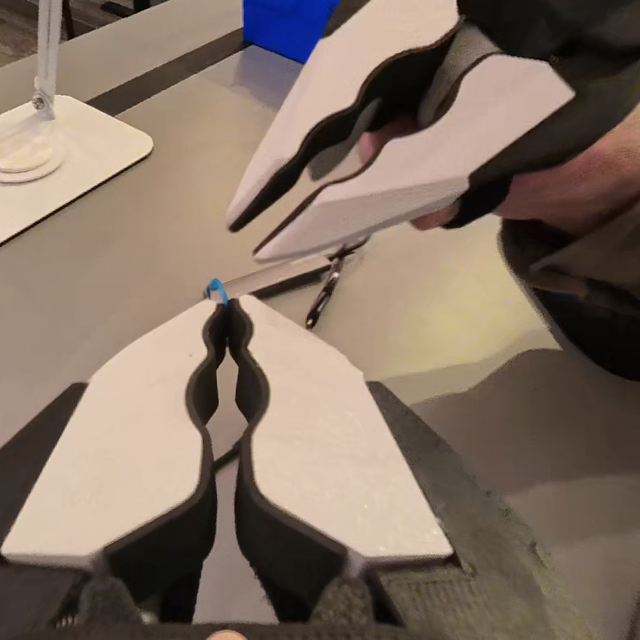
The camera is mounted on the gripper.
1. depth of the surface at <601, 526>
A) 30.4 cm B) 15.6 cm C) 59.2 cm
A
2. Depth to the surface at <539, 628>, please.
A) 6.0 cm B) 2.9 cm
A
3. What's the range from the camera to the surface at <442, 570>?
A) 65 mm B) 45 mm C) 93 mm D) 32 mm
A
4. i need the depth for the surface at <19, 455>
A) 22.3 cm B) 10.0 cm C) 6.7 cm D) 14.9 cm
C
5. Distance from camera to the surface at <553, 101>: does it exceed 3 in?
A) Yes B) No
A
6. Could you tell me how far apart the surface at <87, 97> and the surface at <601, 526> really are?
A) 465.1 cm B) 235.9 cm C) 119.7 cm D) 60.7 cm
D
